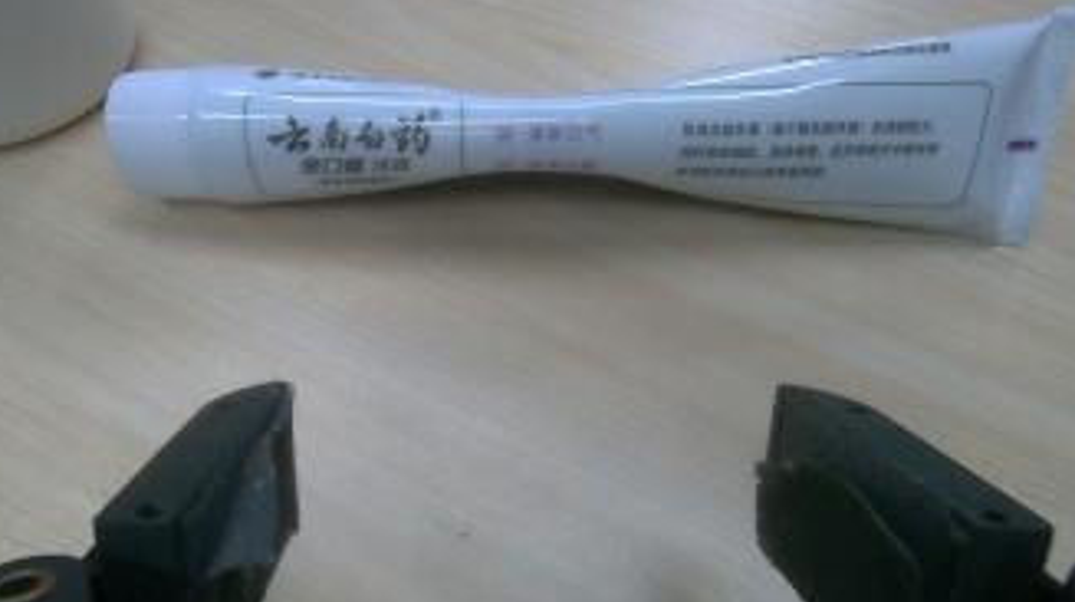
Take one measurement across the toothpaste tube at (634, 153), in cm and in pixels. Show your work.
Actual span ≈ 19.6 cm
Edges: (136, 188), (1055, 125)
Apparent span = √((1055 - 136)² + (188 - 125)²) = 921 px
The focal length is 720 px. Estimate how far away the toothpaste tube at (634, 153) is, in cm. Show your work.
Distance = focal length × actual span / apparent span = 720 × 19.6 / 921 = 15.3 cm
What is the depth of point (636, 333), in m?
0.15
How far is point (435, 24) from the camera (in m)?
0.20
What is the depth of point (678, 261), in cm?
15.9
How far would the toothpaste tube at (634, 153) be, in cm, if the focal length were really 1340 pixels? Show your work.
Distance = focal length × actual span / apparent span = 1340 × 19.6 / 921 = 28.5 cm
